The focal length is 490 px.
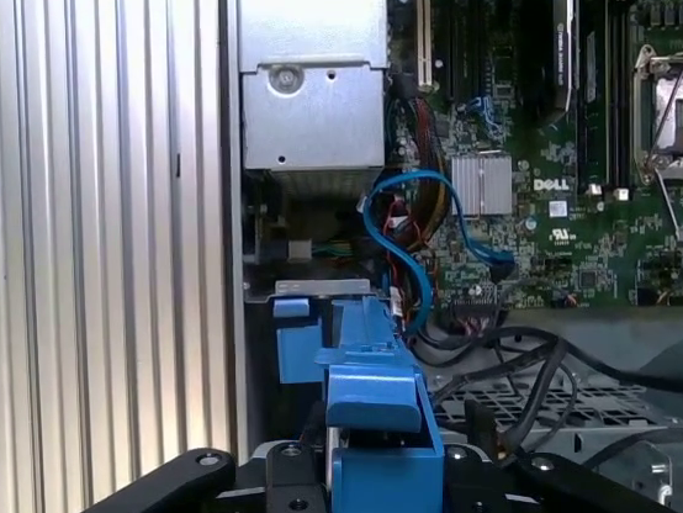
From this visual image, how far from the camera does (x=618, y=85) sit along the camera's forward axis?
0.357 metres

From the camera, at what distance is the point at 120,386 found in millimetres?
371

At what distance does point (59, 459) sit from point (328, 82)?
35.3cm

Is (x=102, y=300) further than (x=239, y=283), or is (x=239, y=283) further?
(x=102, y=300)

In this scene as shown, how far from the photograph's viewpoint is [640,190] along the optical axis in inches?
14.64

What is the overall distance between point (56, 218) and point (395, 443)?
35.5 centimetres

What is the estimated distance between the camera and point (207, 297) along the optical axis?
0.378 m

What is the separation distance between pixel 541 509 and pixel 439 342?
261mm

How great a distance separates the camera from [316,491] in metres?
0.096

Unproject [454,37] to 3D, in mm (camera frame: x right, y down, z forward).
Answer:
(82, -159, 362)

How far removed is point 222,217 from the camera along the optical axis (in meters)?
0.379

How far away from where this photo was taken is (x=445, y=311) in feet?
1.199

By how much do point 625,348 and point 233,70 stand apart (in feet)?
1.159

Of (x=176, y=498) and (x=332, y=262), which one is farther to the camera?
(x=332, y=262)

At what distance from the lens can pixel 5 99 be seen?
1.211 ft

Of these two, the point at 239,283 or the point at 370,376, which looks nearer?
the point at 370,376

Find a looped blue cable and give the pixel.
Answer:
(459,205)

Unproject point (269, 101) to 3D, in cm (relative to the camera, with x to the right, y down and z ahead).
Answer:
(-3.2, -6.8, 21.6)
